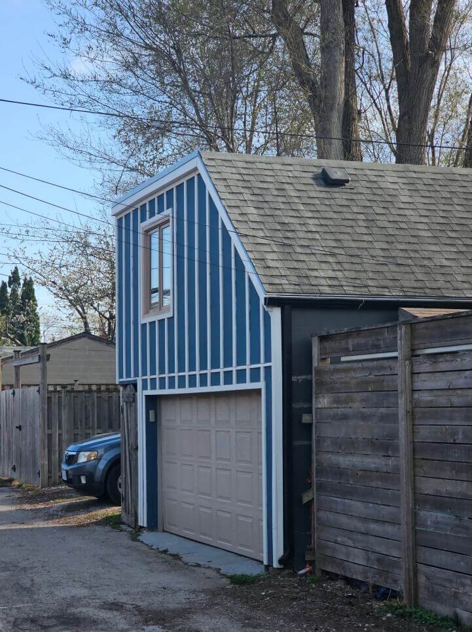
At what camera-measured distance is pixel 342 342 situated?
9.37 meters

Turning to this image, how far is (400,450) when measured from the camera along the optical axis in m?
8.08

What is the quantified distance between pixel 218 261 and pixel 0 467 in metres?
13.6

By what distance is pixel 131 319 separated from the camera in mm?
14672

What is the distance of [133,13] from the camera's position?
23.2 metres

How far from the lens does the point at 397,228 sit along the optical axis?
38.0 feet

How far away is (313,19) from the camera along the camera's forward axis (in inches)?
927

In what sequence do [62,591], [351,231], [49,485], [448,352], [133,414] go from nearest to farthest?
[448,352], [62,591], [351,231], [133,414], [49,485]

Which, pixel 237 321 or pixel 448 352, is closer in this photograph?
pixel 448 352

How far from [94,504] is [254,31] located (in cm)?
1312

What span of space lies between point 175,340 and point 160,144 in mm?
12950

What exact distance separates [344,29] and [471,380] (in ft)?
55.9

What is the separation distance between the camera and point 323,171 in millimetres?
12375

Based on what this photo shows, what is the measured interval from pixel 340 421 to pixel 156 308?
5.24 m

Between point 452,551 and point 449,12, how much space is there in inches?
771

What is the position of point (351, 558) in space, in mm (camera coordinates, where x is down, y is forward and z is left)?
(2408, 8922, -1152)

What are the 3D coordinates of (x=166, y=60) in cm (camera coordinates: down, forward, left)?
(-667, 2345, 181)

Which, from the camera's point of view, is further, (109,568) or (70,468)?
(70,468)

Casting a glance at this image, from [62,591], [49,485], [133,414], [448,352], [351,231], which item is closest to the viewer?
[448,352]

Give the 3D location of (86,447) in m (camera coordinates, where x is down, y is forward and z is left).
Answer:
(2.35, 16.03, 2.68)

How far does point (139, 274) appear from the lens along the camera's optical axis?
47.1ft

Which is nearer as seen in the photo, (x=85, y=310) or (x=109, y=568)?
(x=109, y=568)

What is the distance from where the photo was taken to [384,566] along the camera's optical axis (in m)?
8.37
